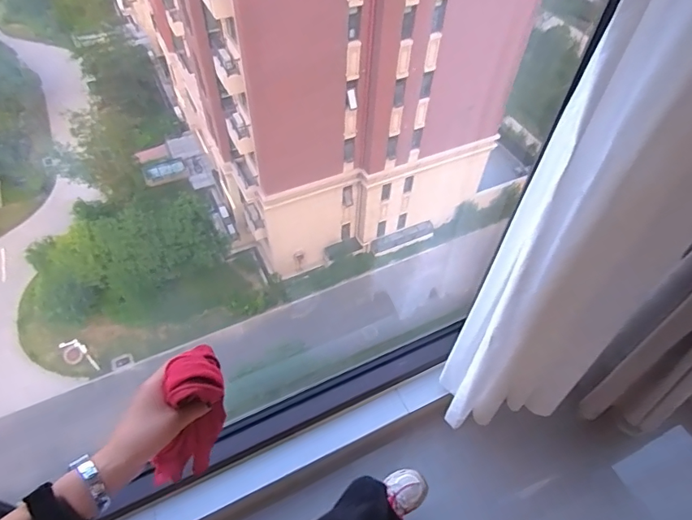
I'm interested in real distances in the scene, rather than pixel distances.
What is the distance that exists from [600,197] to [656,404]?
0.97 m

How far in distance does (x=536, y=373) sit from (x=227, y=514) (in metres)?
0.98

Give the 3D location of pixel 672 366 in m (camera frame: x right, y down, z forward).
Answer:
(0.863, 0.280, 1.231)

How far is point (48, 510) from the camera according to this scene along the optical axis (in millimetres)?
407

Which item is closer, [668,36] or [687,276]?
[668,36]

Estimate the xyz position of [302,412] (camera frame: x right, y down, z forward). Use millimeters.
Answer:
(-129, 451, 1379)

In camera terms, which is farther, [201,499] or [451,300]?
[451,300]

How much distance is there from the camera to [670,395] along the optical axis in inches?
51.33

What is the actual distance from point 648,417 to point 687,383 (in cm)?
19.6

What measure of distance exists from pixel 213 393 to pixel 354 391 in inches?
38.96

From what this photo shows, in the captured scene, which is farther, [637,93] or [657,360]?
[657,360]

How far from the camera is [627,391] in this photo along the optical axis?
1370 mm

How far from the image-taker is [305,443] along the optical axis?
1372 millimetres

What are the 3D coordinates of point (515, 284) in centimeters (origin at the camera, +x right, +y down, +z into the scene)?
(32.4, 4.7, 89.2)

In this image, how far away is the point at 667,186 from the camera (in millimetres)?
748

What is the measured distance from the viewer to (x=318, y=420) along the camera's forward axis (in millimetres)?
1391

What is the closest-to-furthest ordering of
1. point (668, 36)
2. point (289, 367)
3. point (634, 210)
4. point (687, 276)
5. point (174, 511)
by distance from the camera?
point (668, 36)
point (634, 210)
point (687, 276)
point (174, 511)
point (289, 367)

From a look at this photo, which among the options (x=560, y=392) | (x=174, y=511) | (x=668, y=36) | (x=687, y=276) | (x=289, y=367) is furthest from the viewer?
(x=289, y=367)

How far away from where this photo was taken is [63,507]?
1.361 ft

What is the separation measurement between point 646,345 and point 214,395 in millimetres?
1167

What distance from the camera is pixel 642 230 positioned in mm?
829

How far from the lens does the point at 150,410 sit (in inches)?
18.82

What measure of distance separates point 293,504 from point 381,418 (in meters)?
0.41
